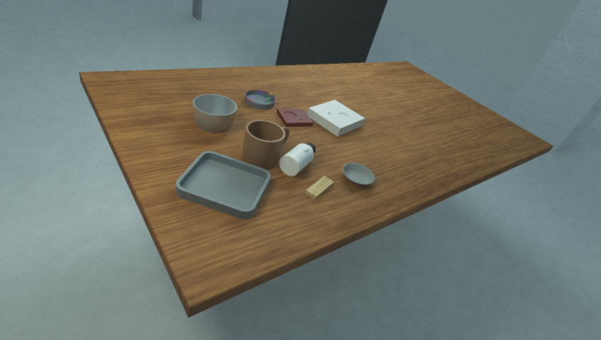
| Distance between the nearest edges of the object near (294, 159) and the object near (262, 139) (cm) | 0.8 centimetres |
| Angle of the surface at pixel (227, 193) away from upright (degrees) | 90° |
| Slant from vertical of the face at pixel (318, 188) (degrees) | 89° |
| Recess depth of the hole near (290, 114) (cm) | 0.3 centimetres |
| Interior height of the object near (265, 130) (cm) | 7.8 centimetres |
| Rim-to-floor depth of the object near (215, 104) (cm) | 5.1 centimetres |
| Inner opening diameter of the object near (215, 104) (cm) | 10.1 centimetres |
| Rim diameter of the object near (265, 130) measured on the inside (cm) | 8.0 centimetres |
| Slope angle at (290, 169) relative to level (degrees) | 90° |
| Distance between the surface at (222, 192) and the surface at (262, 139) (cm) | 19.1 centimetres |
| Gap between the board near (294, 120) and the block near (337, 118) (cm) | 0.7 centimetres |
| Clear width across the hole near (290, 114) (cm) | 3.8 centimetres |
